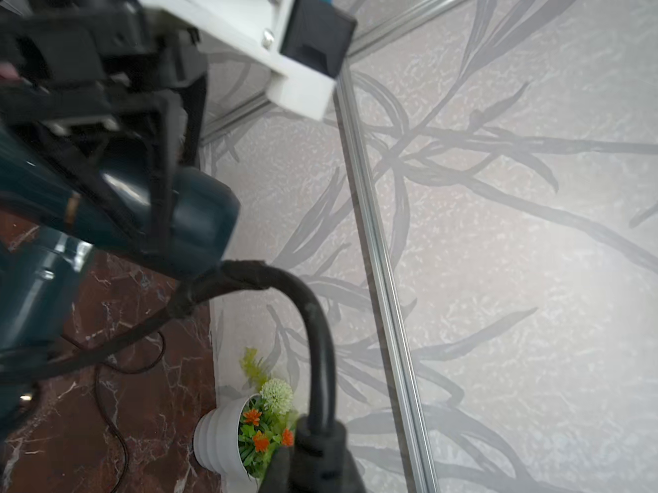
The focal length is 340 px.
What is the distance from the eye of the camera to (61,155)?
0.141 meters

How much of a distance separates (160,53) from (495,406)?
1.883 ft

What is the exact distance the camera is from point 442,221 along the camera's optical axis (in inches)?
23.96

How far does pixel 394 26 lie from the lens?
70.8 centimetres

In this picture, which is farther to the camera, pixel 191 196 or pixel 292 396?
pixel 292 396

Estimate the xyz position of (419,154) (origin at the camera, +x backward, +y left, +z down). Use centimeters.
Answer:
(-65.3, -16.8, -15.8)

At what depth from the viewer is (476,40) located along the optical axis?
26.08 inches

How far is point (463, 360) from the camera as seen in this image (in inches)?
21.31

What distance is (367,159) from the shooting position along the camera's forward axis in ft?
2.155

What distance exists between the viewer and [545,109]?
0.588 meters

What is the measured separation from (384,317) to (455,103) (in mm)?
391

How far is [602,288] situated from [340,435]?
57.0 cm

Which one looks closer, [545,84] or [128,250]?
[128,250]

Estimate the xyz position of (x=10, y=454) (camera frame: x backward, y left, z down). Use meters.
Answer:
(-0.343, 0.362, 0.221)

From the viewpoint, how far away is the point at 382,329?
602mm

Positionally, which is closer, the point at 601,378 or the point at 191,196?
the point at 191,196

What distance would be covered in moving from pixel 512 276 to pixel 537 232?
2.92 inches
